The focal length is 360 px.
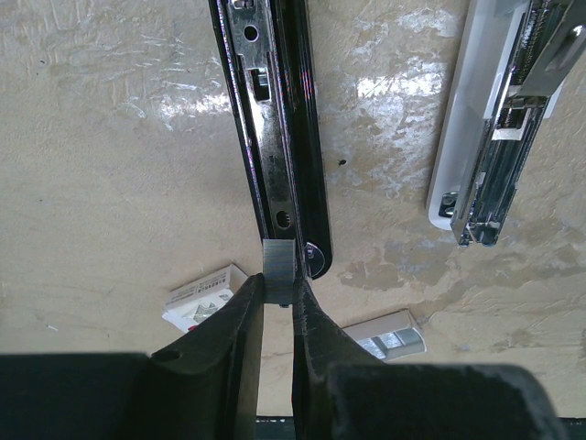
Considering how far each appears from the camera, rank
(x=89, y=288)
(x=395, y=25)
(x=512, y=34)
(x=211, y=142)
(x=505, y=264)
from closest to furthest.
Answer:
(x=512, y=34)
(x=395, y=25)
(x=211, y=142)
(x=505, y=264)
(x=89, y=288)

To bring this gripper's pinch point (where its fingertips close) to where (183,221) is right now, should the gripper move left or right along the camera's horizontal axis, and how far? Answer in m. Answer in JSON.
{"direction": "left", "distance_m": 0.053}

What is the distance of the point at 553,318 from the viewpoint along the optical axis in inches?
8.62

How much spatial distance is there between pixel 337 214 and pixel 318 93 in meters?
0.061

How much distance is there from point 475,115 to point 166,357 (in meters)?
0.126

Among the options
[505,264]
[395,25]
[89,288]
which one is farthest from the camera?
[89,288]

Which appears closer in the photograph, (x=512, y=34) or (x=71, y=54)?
(x=512, y=34)

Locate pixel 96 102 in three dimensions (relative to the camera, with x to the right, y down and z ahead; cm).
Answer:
(-8.6, -5.1, 15.1)

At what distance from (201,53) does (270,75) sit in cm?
4.1

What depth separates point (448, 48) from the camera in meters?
0.129

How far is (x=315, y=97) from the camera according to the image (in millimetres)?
143

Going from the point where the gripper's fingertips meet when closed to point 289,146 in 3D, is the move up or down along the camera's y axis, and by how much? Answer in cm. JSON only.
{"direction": "up", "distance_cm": 5.2}

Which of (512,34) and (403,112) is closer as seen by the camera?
(512,34)

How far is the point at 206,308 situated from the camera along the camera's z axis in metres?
0.208

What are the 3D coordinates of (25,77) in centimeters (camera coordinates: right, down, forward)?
(-11.3, -6.0, 14.6)

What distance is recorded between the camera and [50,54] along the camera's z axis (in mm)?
140

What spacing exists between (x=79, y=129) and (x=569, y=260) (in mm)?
253

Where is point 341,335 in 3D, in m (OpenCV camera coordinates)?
(0.010, 0.027, 0.085)

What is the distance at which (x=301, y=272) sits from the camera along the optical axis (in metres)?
0.168

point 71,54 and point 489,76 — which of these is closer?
point 489,76

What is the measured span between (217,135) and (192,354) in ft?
0.360

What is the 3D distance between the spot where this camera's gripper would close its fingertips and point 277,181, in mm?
42

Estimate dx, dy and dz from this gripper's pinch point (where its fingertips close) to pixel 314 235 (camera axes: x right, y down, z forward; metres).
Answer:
(0.016, -0.018, 0.029)

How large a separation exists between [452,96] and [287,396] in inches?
10.59

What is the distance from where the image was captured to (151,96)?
148 millimetres

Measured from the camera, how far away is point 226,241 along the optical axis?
0.643 ft

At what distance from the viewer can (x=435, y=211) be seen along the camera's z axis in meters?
0.163
